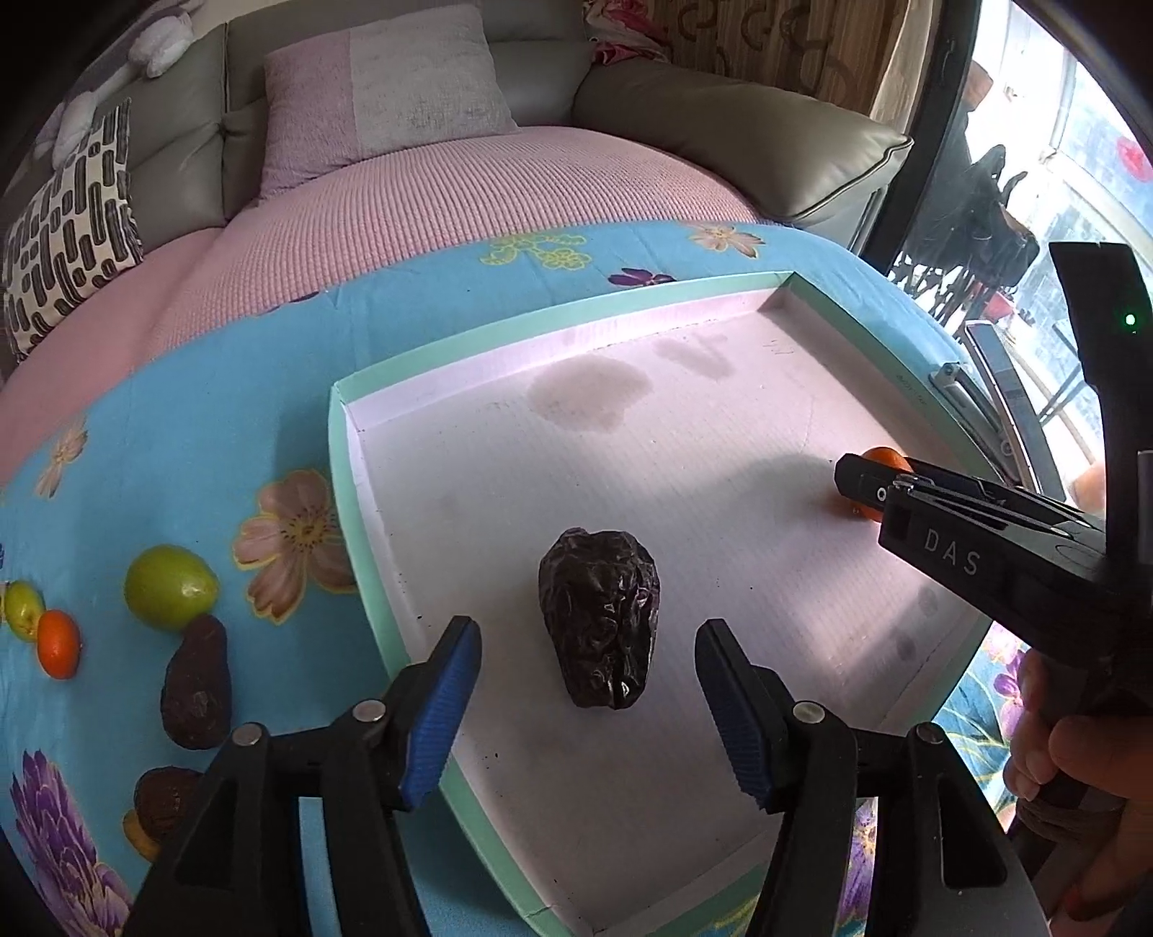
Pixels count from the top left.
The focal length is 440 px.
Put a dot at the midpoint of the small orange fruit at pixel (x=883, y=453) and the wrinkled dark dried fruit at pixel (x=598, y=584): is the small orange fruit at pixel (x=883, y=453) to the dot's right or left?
right

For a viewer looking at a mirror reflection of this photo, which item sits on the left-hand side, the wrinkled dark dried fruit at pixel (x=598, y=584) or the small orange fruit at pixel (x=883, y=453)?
the small orange fruit

